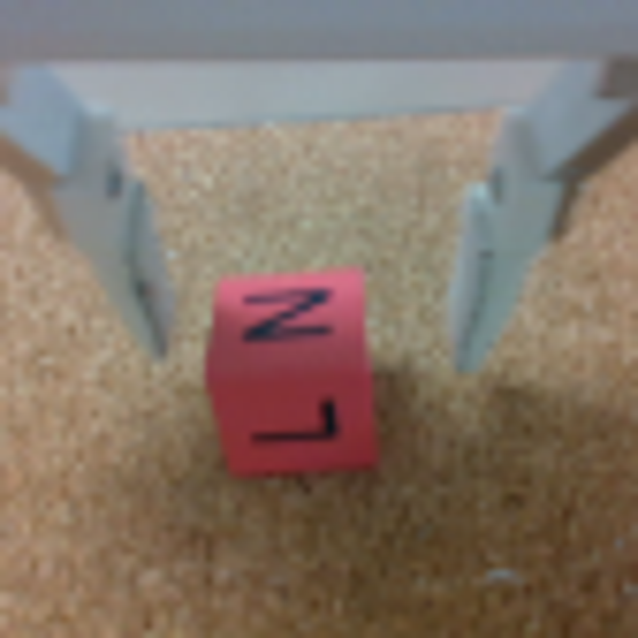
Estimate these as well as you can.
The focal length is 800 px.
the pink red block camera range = 166 millimeters.
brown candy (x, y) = Brown candy not visible.
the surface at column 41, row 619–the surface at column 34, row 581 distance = 10 millimeters.
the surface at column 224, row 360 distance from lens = 169 millimeters.
